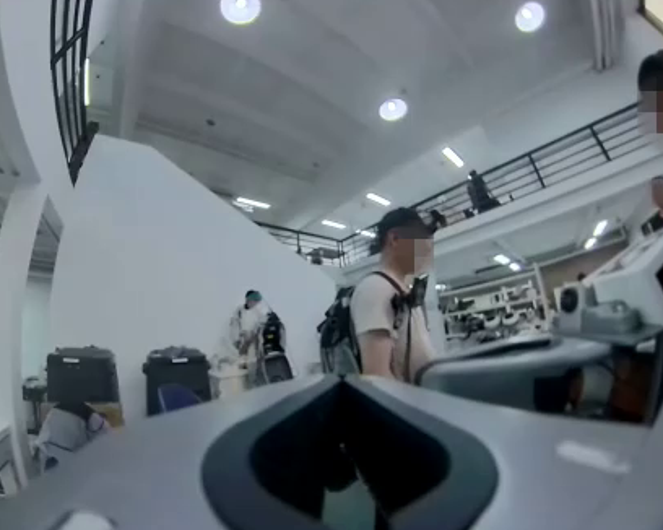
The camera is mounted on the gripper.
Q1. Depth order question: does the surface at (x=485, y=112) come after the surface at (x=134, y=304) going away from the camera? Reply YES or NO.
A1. YES

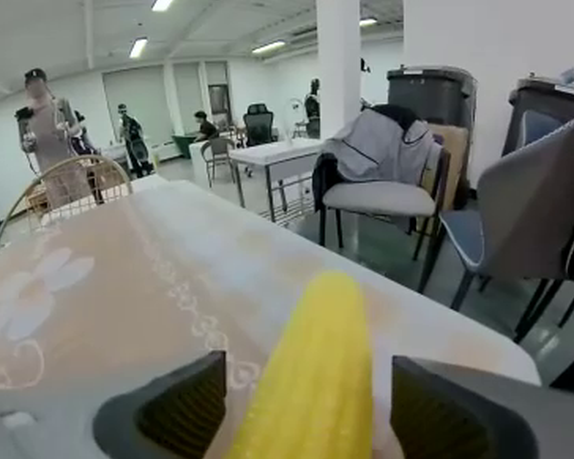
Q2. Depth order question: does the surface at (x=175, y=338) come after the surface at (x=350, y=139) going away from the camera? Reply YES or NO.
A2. NO

